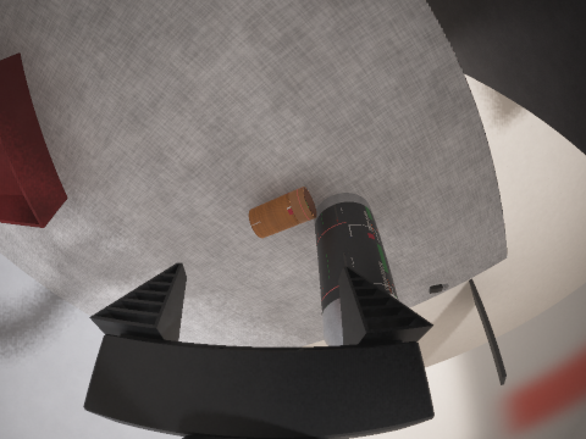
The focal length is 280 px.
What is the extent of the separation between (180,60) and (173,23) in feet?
0.107

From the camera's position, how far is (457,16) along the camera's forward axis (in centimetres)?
50.2

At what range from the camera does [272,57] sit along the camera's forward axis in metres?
0.194

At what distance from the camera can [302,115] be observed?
22.8 cm

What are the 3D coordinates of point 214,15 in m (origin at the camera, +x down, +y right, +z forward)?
(-0.157, -0.055, 0.167)

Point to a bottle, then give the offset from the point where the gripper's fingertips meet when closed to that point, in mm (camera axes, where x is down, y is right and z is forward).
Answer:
(350, 246), offset (-7, 65, 80)

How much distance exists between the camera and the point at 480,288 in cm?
216.7

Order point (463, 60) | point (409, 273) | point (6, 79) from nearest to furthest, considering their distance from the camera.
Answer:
point (6, 79)
point (409, 273)
point (463, 60)

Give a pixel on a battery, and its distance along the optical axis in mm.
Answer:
(282, 212), 262 mm

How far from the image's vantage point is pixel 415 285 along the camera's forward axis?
40.3 centimetres

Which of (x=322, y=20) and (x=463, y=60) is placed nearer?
(x=322, y=20)

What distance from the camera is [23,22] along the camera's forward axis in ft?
0.413

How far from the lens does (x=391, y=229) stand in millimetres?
321

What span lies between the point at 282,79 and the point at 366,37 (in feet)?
0.256

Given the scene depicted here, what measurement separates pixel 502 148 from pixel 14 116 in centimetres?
185.2

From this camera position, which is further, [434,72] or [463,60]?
[463,60]

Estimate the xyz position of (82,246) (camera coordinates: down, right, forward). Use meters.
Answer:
(0.043, -0.320, 0.338)

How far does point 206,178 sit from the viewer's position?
26.9 cm

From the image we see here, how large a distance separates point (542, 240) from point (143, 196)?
9.306 ft

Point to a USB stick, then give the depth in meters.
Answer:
(438, 288), 0.398 meters
